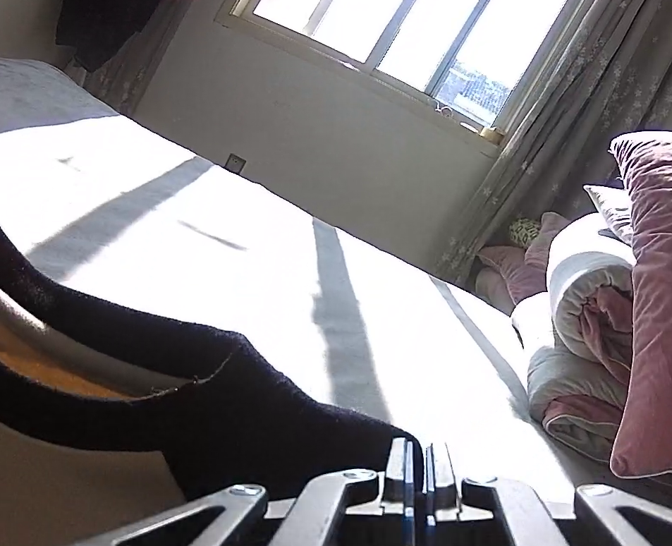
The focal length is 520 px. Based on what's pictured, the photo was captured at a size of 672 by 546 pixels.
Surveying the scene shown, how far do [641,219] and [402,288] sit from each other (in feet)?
1.497

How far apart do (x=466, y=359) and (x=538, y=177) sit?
148.6 centimetres

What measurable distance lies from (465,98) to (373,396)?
2102 millimetres

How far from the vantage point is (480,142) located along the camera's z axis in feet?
7.152

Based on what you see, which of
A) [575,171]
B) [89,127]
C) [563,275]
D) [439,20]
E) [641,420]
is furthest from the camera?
[439,20]

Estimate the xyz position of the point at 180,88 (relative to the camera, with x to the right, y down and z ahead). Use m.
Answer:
(-0.746, -0.862, 2.282)

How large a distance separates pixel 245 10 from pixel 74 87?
4.105 feet

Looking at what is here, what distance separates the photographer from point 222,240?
28.43 inches

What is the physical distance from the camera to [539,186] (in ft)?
6.566

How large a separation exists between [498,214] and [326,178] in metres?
0.762

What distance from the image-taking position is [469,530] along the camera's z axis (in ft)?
0.269

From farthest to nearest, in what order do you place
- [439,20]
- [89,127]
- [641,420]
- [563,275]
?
[439,20]
[89,127]
[563,275]
[641,420]

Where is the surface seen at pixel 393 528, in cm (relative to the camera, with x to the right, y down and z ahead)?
(0.9, 4.6, 8.7)

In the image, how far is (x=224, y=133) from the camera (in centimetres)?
230.1

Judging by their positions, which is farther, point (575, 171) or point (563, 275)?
point (575, 171)

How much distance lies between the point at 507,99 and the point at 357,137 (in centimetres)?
70.2

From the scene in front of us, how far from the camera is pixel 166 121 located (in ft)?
7.607

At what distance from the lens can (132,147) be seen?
39.17 inches

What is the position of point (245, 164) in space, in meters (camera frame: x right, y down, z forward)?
(-0.416, -0.491, 2.315)

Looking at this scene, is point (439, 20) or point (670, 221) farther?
point (439, 20)

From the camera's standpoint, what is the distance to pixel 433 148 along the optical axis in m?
2.216

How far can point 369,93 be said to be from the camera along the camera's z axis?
2214 mm
